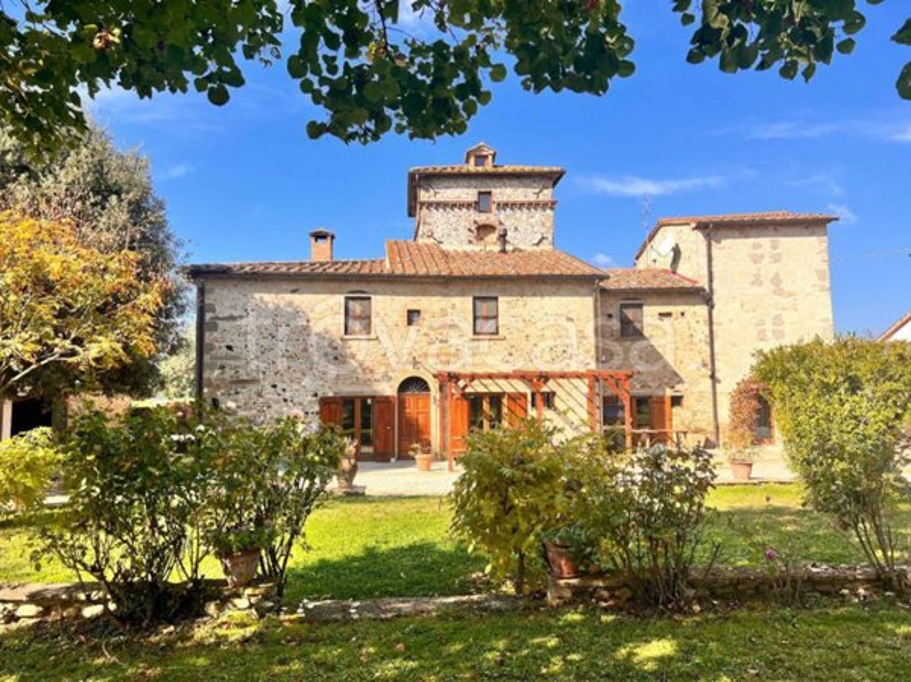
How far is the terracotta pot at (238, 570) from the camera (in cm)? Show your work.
Edge pixels: (243, 550), (243, 587)
True size ≈ 27.9 cm
Size in the image = 587 - 550 = 37 px
Focal length ≈ 580 px
Depth = focal length × true size / size in the image = 580 × 27.9 / 37 = 437.4 cm
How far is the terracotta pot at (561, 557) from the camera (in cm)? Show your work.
Edge pixels: (552, 541), (567, 578)
True size ≈ 31.4 cm
Size in the image = √((567 - 552)² + (578 - 541)²) = 40 px
Depth = focal length × true size / size in the image = 580 × 31.4 / 40 = 455.3 cm
